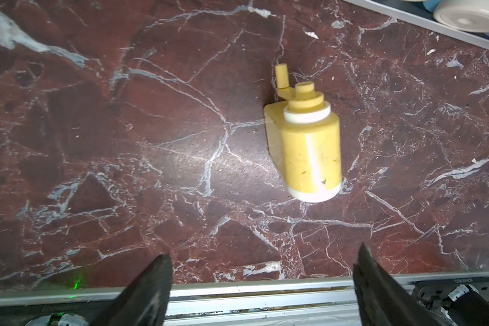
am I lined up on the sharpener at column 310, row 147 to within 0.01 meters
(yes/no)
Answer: no
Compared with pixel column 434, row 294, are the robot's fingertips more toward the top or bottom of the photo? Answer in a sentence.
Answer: The robot's fingertips are nearer the top of the photo than pixel column 434, row 294.
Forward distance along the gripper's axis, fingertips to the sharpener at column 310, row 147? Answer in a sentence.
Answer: Looking down the gripper's axis, the fingertips are behind the sharpener at column 310, row 147 by 0.077 meters.
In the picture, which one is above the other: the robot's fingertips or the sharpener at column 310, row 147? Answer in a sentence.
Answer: The sharpener at column 310, row 147 appears above the robot's fingertips in the picture.
